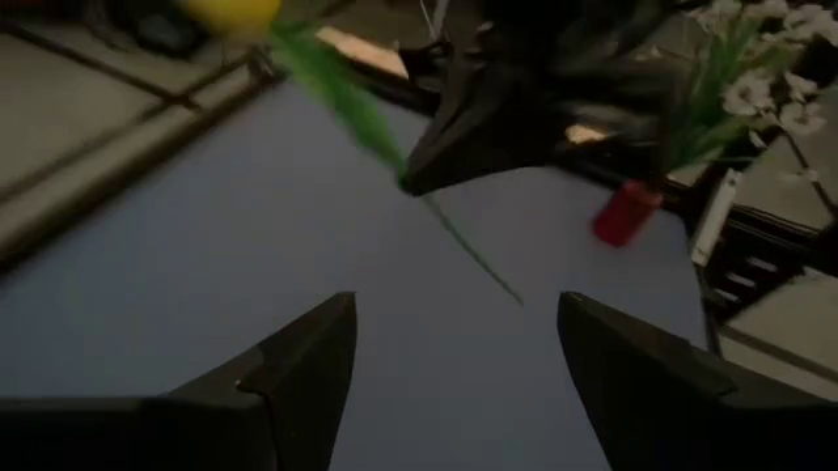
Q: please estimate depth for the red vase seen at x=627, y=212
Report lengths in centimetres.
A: 58.5 cm.
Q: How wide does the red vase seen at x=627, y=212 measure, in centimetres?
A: 5.5 cm.
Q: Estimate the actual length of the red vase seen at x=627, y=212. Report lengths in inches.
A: 3.7 in.
